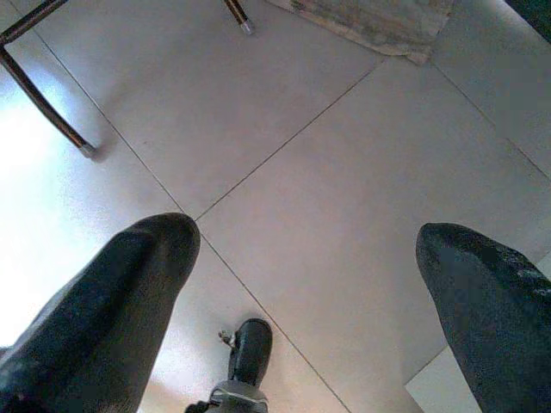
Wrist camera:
| the floor at (328, 155) depth from viewpoint | 66 cm |
| estimated depth of the spot at pixel (267, 122) | 68 cm |
| the spot at pixel (71, 297) or the spot at pixel (225, 254) farther away | the spot at pixel (225, 254) |
| depth at the spot at pixel (266, 298) | 62 cm |
